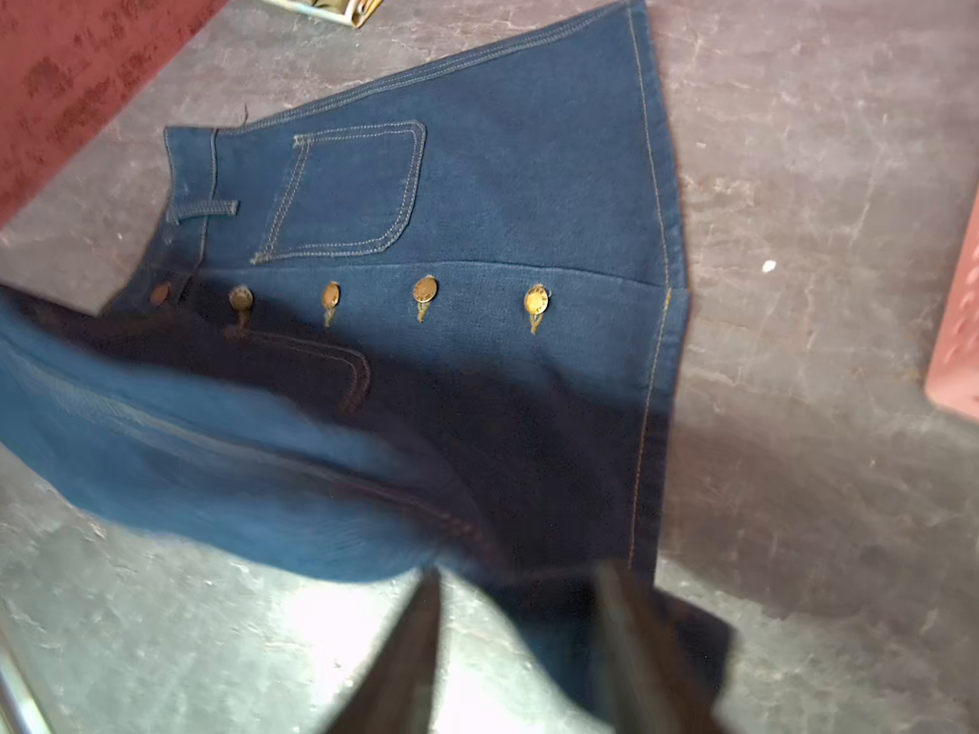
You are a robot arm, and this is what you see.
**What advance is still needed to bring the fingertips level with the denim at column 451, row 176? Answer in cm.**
About 28.6 cm along the axis.

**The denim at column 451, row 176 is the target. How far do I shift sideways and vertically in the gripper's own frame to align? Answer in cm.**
Move the gripper 4.3 cm to the left and 4.1 cm up.

